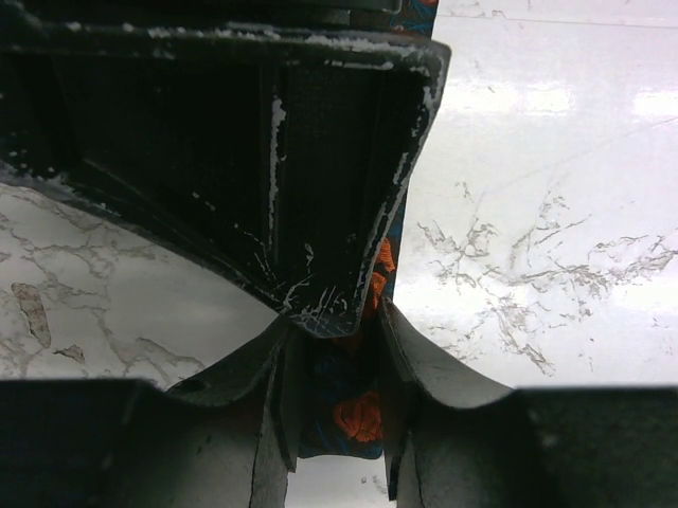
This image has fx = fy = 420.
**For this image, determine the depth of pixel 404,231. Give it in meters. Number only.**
0.162

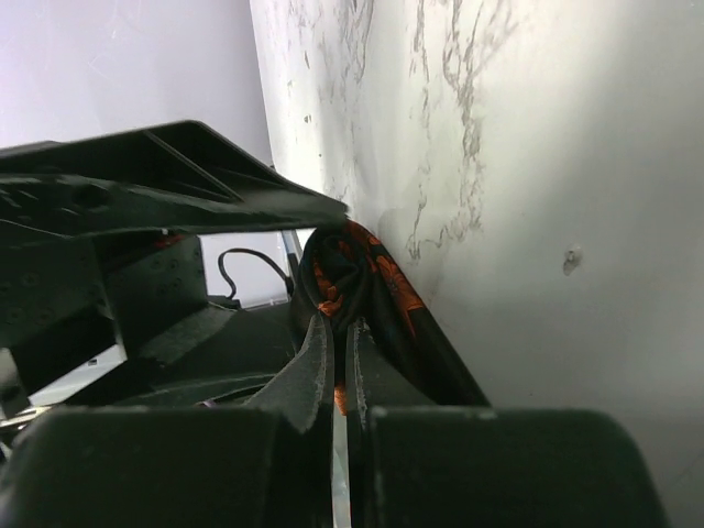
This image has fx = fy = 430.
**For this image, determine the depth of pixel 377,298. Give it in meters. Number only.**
0.142

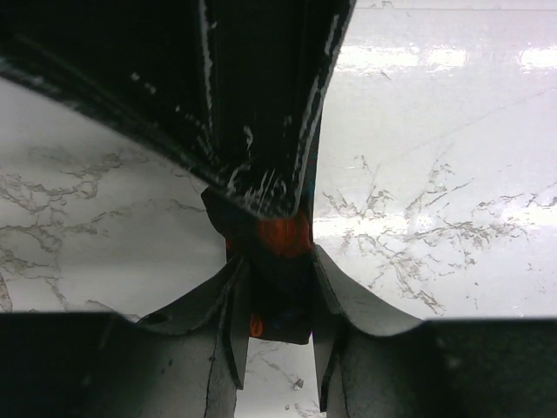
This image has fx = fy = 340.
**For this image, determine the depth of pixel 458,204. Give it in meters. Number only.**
0.160

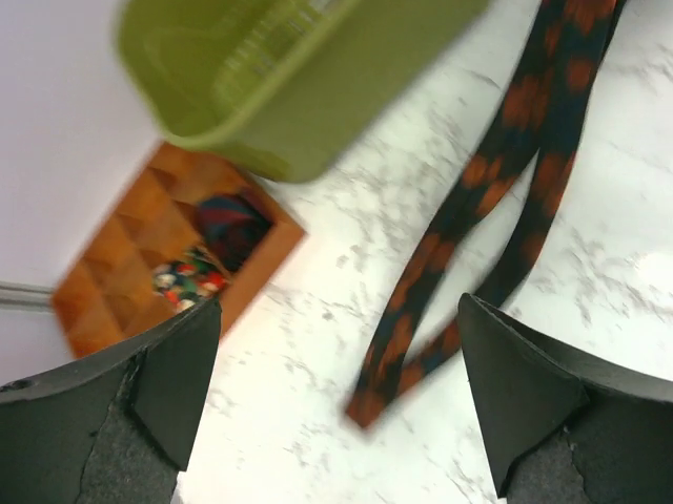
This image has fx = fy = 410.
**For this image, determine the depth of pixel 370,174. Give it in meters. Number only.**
0.459

